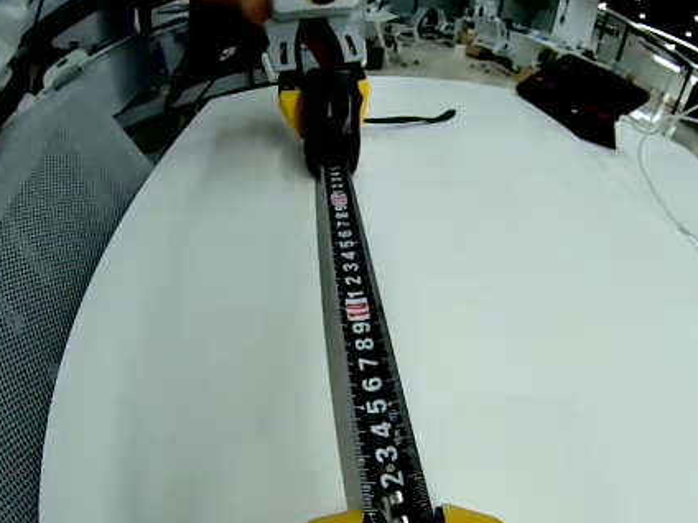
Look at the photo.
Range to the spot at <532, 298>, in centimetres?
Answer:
19.0 centimetres
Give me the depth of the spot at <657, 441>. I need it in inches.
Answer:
4.5 inches
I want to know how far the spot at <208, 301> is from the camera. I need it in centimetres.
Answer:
19.4 centimetres
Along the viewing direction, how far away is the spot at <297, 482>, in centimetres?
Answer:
12.1 centimetres
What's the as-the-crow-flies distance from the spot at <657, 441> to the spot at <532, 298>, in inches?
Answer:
4.6 inches
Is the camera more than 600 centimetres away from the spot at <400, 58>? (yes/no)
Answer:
no
